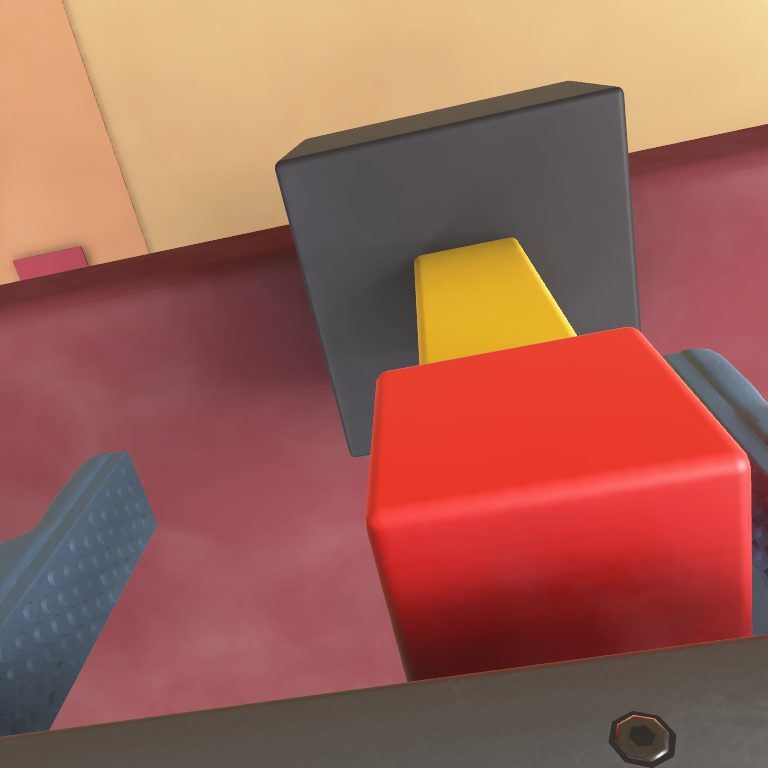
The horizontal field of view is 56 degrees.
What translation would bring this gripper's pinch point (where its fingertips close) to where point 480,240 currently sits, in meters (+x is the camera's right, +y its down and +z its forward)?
(0.024, -0.051, 0.041)

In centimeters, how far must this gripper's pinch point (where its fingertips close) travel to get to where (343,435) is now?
13.6

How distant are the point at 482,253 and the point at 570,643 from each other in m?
0.119

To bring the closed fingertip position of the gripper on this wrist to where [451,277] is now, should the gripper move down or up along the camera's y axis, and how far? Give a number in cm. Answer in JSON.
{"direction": "up", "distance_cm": 3.8}

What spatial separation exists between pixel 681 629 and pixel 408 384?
4.6 centimetres

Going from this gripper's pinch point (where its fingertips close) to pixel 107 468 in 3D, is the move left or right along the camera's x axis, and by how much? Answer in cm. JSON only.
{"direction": "left", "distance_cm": 5.8}

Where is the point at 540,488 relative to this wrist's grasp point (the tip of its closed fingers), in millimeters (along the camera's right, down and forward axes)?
(14, -2, -78)

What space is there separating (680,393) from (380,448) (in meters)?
0.036

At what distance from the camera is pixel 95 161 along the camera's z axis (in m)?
0.942

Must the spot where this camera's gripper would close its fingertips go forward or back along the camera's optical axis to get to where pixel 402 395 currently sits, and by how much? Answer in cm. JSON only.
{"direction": "back", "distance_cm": 5.1}

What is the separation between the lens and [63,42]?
2.904ft

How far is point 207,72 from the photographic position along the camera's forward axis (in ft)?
2.949

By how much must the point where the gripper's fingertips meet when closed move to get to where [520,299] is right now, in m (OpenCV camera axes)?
(0.025, -0.030, -0.007)

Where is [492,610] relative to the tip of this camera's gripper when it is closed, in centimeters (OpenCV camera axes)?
(1.0, 1.2, -7.3)

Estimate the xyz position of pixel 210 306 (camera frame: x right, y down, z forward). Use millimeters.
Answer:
(-64, -28, 266)

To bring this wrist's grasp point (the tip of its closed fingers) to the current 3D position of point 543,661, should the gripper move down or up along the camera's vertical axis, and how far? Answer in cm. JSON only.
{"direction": "down", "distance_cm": 1.9}

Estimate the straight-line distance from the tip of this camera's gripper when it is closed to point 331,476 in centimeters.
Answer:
14.6

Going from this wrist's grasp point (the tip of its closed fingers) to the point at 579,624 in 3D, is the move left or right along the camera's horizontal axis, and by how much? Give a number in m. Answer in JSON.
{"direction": "right", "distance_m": 0.020}

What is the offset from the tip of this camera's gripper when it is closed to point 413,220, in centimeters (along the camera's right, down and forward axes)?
(0.6, -5.6, 3.9)

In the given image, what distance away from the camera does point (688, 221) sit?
0.249 metres
